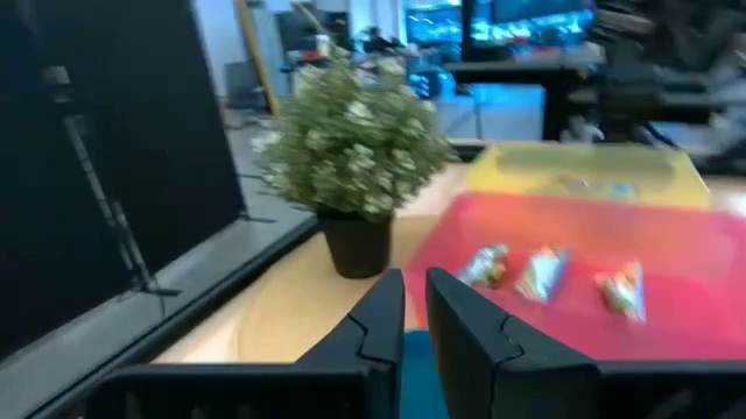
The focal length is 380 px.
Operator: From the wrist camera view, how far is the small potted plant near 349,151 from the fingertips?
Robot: 23 centimetres.
